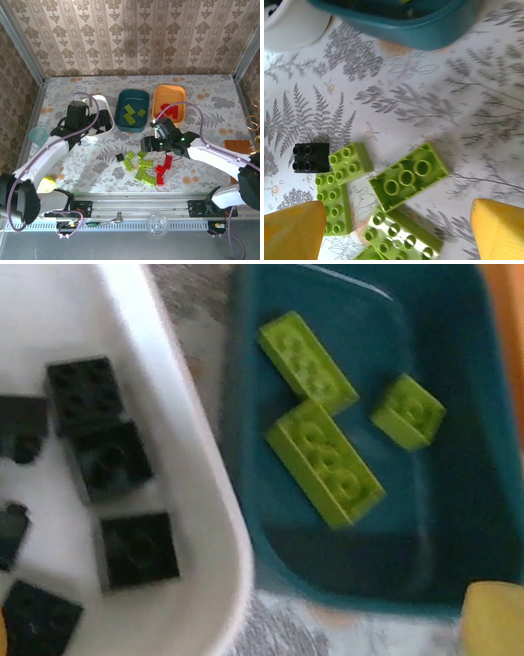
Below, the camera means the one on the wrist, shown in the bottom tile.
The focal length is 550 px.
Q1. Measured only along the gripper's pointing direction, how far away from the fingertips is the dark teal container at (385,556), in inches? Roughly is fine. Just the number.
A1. 7

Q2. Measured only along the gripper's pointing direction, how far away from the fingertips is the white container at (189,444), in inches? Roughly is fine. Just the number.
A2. 5

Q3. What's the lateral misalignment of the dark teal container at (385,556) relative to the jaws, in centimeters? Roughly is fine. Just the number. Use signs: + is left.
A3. -9

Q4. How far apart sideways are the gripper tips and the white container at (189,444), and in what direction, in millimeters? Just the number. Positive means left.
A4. +16

